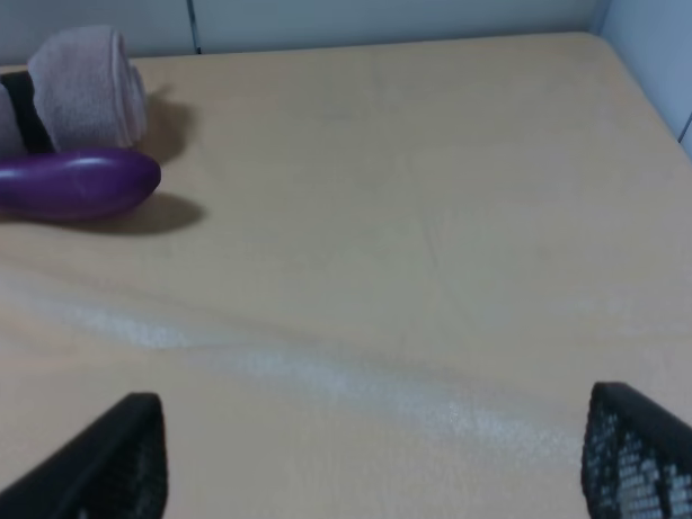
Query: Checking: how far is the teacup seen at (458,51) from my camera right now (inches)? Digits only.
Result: teacup not found
Query: Has the towel seen at (87,88) got more than 13 in of space between it and the camera? True or false?
Result: true
Query: Estimate the distance from the camera to the eggplant seen at (72,185). Report lengths in inches. Digits only.
Result: 19.1
